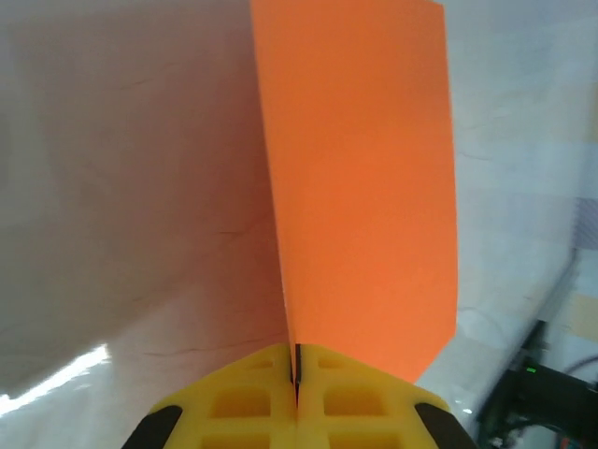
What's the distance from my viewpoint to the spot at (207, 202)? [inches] 4.5
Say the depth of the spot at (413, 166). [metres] 0.192
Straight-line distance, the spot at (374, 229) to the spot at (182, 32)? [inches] 4.5
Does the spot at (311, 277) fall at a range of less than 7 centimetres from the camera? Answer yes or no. No.
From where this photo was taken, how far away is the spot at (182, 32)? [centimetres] 9.9
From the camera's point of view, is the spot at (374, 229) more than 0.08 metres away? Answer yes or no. Yes.
